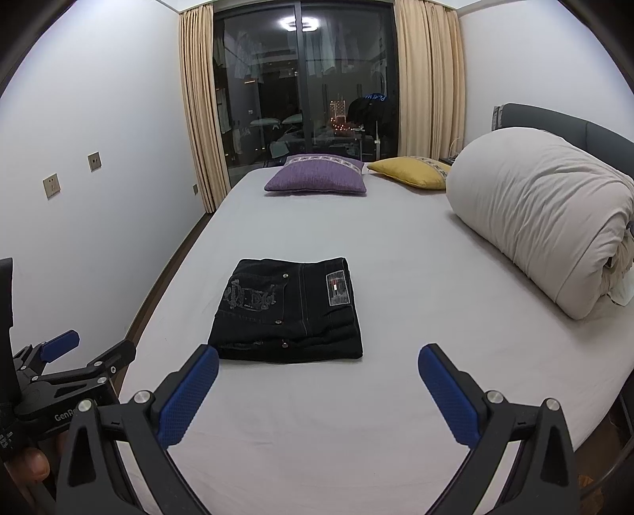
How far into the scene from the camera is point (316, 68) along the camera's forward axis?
6.914 feet

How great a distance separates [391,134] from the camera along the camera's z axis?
2.119 m

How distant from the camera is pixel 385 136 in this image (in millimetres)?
2160

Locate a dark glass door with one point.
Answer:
[305,87]

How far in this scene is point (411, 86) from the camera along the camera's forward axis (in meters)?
1.671

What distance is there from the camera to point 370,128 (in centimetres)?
215.4

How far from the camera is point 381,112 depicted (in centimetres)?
194.1

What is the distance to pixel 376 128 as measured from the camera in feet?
6.833

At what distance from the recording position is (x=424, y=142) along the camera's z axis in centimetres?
198.1

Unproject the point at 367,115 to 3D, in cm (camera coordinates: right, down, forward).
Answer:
(51.9, -159.1, 204.7)

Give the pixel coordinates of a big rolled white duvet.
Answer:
(543, 218)
